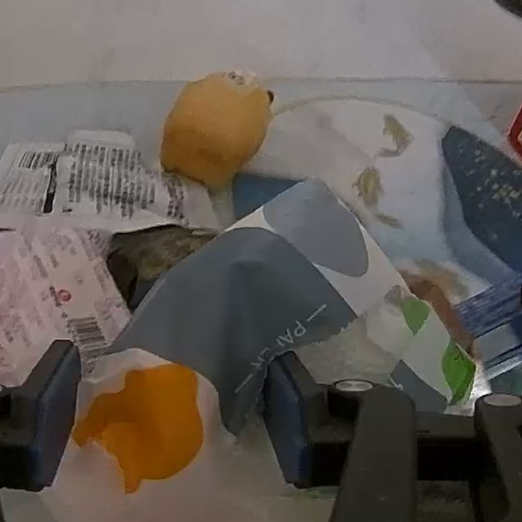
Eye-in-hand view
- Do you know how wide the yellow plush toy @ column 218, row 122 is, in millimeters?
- 49 millimeters, roughly.
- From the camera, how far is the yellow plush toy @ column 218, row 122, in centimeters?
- 33.2 centimeters.
